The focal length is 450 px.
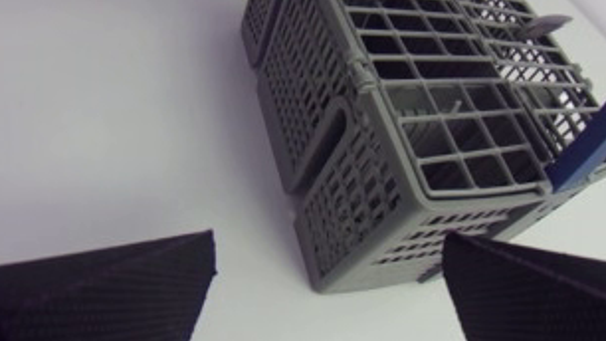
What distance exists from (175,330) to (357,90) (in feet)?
0.358

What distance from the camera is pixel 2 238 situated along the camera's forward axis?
0.201 m

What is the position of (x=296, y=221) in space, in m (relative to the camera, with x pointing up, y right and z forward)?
(-0.029, -0.004, 0.253)

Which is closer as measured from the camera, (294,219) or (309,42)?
(309,42)

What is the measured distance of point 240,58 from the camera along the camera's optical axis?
1.032 ft

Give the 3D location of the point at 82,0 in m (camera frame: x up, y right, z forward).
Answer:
(0.125, -0.173, 0.300)

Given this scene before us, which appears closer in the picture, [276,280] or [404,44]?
[404,44]

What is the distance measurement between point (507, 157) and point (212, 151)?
17.1 centimetres

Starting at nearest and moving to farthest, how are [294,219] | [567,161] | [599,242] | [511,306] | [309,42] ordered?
[511,306]
[567,161]
[309,42]
[294,219]
[599,242]

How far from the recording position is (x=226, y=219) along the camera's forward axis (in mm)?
249

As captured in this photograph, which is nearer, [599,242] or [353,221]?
[353,221]

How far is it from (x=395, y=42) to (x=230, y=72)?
155mm

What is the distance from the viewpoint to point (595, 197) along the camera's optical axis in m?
0.355

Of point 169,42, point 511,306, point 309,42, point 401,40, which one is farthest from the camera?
point 169,42

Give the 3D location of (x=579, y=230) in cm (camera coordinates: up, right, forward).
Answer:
(-5.6, 23.0, 32.6)

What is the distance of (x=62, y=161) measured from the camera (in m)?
0.235

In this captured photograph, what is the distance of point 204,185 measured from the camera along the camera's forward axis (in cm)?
25.6

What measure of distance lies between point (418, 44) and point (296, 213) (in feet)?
0.403

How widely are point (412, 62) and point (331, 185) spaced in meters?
0.068

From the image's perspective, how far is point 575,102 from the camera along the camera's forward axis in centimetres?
20.2

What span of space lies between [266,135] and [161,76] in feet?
0.269

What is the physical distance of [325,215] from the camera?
0.711 ft

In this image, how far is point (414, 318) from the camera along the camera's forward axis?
249 millimetres
